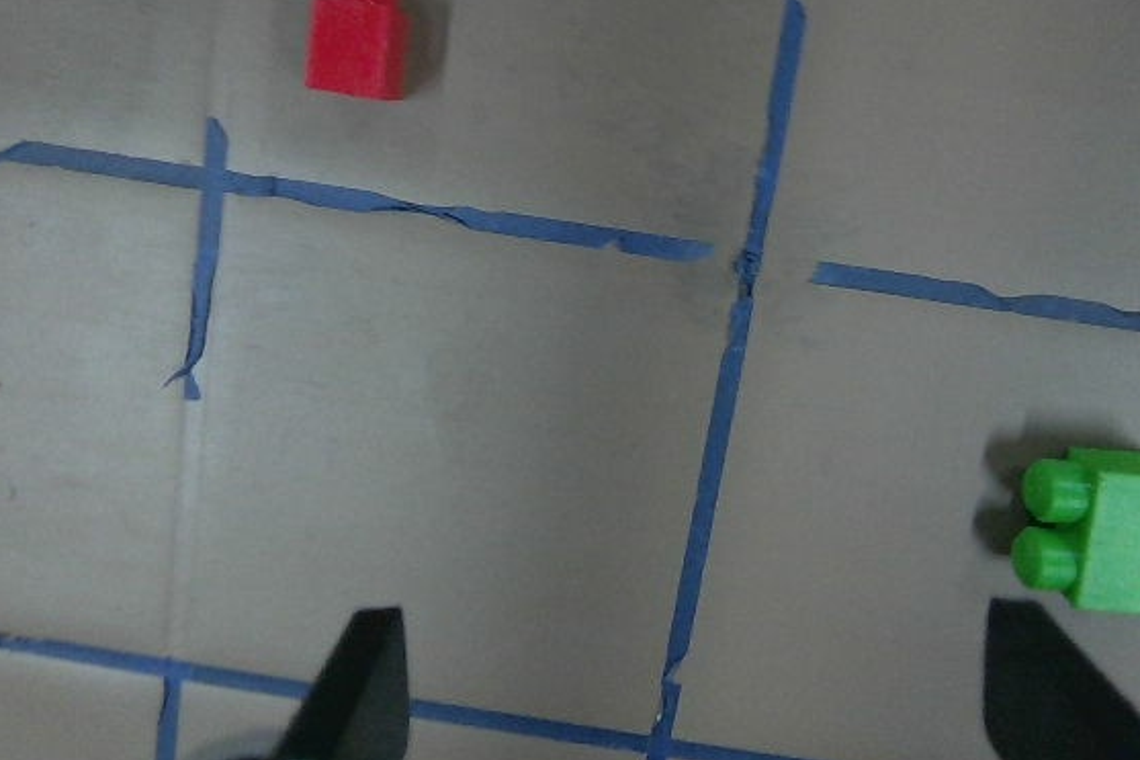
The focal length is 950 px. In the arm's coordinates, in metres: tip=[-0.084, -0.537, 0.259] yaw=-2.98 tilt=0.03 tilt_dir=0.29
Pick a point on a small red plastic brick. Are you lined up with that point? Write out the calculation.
Small red plastic brick: pixel (359, 25)
Where the gripper would land: (666, 343)
Error right in the image: about -0.119 m
Error up in the image: about 0.136 m
Image right, in the arm's axes = (cos(yaw), sin(yaw)) = (cos(-2.98), sin(-2.98)) = (-0.987, -0.161)
Image up, in the arm's axes = (-sin(yaw), cos(yaw)) = (0.161, -0.987)
Move = error right * image right + error up * image up = -0.119 * (-0.987, -0.161) + 0.136 * (0.161, -0.987) = (0.139, -0.115) m
Target = tip + move = (-0.084, -0.537) + (0.139, -0.115) = (0.055, -0.652) m
Length of the move = sqrt(0.139^2 + (-0.115)^2) = 0.180 m
Lined up (within 0.02 m)? 0.180 >= 0.02, so no
